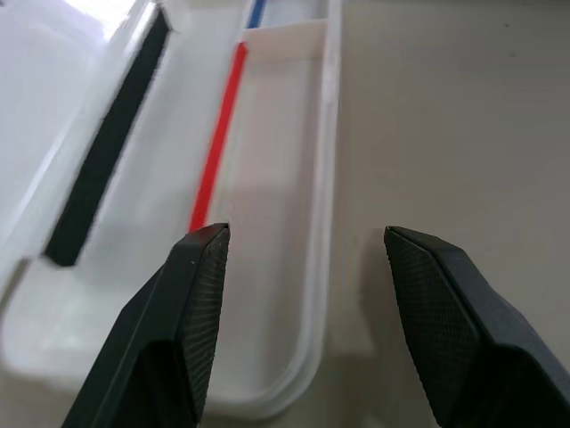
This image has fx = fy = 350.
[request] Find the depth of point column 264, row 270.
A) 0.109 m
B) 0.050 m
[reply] A)
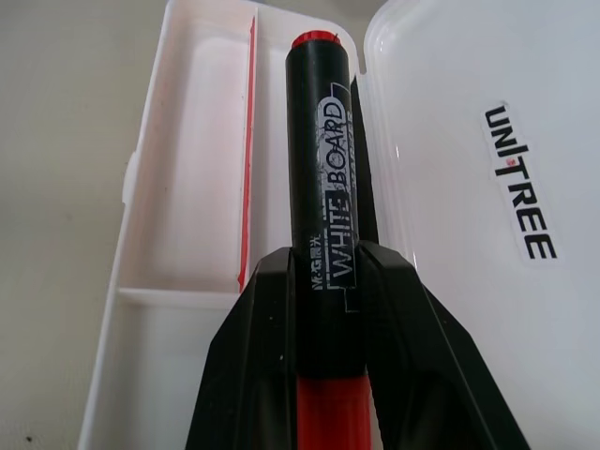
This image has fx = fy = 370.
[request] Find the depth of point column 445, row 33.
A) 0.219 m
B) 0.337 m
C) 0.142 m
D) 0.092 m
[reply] C)
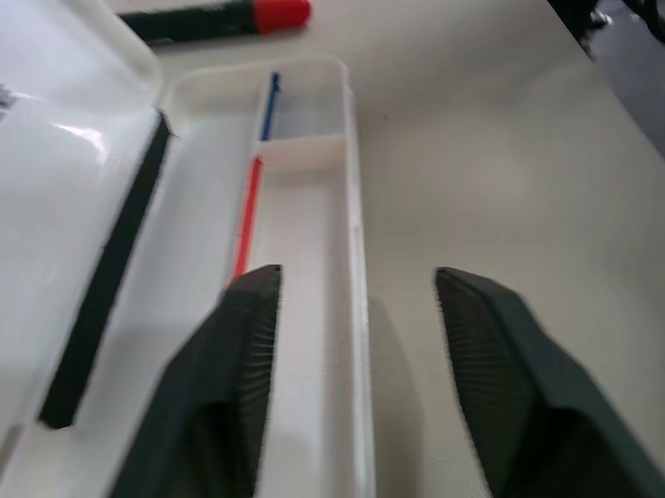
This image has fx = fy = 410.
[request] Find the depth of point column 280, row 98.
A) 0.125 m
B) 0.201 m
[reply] B)
